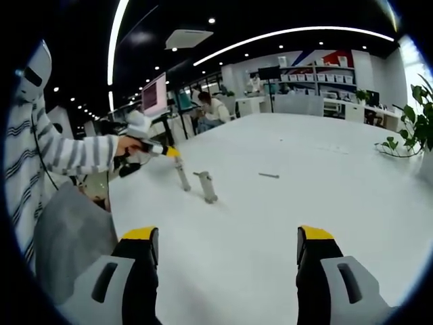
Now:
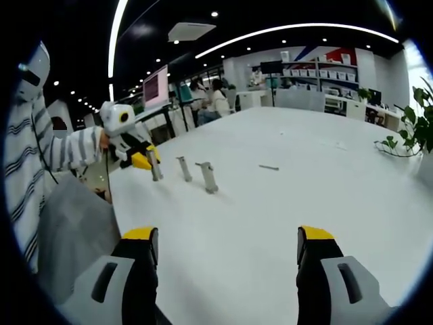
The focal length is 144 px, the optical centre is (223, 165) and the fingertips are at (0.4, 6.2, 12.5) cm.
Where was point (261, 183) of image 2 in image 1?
[260, 191]
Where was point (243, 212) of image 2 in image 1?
[242, 222]
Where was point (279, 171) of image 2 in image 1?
[278, 179]
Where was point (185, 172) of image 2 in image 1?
[184, 182]
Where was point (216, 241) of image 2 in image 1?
[216, 250]
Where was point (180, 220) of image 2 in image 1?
[179, 229]
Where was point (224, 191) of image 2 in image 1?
[223, 200]
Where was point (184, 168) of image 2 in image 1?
[182, 177]
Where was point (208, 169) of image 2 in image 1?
[206, 179]
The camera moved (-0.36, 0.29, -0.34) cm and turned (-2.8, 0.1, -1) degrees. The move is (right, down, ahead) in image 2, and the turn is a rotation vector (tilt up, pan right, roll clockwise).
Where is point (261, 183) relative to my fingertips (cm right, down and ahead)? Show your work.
In image 1: (260, 191)
Lens distortion: small
Without the rotation = (260, 191) rotated by (2.8, -0.1, 1) degrees = (259, 184)
Shift in x = 259 - 261 = -2 px, too small to triangulate
Depth: about 29.5 cm
Right of the camera = (x - centre x) * depth / focal length = (261 - 223) * 29.5 / 144 = 7.8 cm
Down from the camera = (y - centre y) * depth / focal length = (183 - 165) * 29.5 / 144 = 3.7 cm
Offset = (right, down, depth) - fingertips = (7.8, 3.7, 29.5) - (0.4, 6.2, 12.5) = (7.4, -2.5, 17.0) cm
Between the fingers? no
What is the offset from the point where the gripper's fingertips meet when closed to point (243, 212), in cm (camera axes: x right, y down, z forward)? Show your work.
In image 1: (242, 222)
Lens distortion: small
Without the rotation = (242, 222) rotated by (2.8, -0.1, 1) degrees = (240, 214)
Shift in x = 240 - 243 = -3 px, too small to triangulate
Depth: about 23.6 cm
Right of the camera: about 3.4 cm
Down from the camera: about 8.1 cm
Offset = (right, down, depth) - fingertips = (3.4, 8.1, 23.6) - (0.4, 6.2, 12.5) = (3.0, 1.9, 11.1) cm
Between the fingers? no
